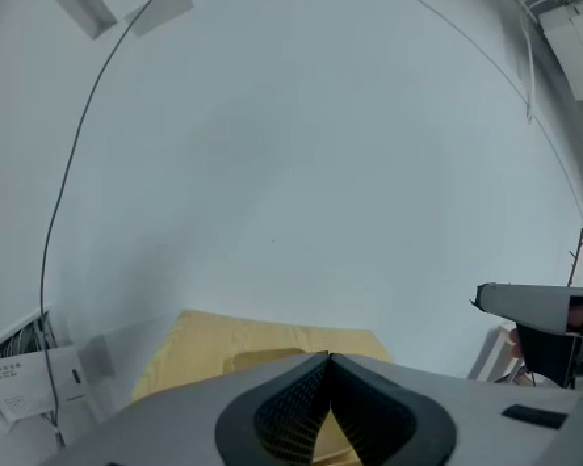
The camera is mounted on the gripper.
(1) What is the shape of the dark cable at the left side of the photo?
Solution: The cable forms a long, gently curved line.
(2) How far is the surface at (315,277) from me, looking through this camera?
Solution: Roughly 54.7cm.
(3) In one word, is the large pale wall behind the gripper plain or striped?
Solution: Plain
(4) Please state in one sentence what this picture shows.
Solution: The picture shows a view past a grey and black gripper toward a pale wall, with a light wood-coloured surface below, a dark cable on the left and part of another grey and black device on the right.
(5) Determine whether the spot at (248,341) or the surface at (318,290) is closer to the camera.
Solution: The spot at (248,341).
